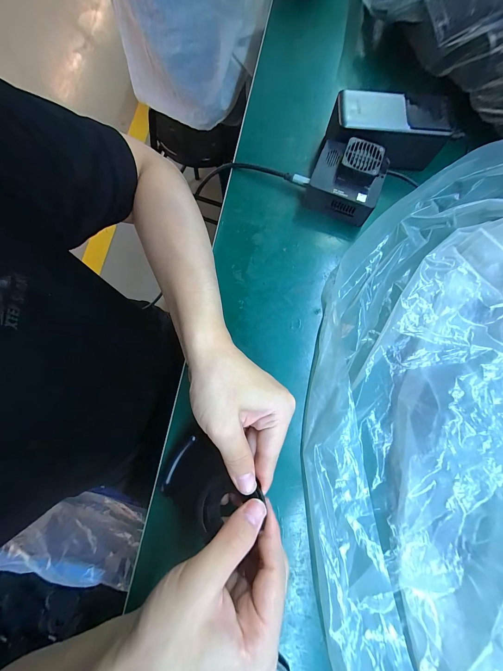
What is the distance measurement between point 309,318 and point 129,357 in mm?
272

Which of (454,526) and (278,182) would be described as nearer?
(454,526)

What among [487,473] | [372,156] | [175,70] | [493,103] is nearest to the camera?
[487,473]

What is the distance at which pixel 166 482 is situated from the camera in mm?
223

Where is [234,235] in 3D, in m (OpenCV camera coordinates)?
(-0.020, -0.117, 0.303)

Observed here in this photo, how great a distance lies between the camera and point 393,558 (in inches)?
8.30

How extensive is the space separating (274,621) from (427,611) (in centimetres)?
15.0

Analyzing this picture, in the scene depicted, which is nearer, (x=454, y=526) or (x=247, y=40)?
(x=454, y=526)

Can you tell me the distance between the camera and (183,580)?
151mm

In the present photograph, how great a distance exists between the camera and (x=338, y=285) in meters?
0.289

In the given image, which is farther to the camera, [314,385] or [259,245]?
[259,245]

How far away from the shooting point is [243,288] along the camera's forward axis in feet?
0.943

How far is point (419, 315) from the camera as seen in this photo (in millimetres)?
240

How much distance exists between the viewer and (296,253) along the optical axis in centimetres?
30.1

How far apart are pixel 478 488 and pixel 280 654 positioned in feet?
0.700

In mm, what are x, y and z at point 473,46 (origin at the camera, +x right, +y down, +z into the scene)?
(259, -336, 300)

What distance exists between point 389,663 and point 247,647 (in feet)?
0.450

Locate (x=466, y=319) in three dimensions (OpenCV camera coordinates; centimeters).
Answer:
(19.3, -1.4, 23.2)

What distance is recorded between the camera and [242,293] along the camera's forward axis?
0.937ft

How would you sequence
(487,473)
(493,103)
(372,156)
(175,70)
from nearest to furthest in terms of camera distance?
(487,473) < (372,156) < (493,103) < (175,70)

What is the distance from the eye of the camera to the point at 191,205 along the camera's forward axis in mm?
263

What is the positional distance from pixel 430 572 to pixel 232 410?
214 mm

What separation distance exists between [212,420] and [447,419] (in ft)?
0.648
